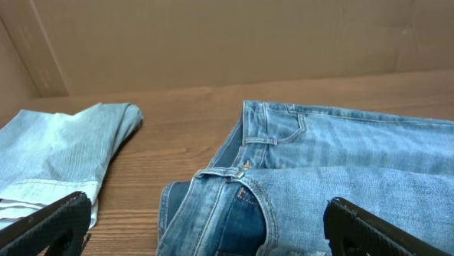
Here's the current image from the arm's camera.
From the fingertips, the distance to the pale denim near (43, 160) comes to 14 inches.
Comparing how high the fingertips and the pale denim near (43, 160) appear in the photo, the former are lower.
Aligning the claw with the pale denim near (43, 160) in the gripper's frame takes 9 inches to the left and 5 inches down.
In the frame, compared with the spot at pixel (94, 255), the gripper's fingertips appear higher.
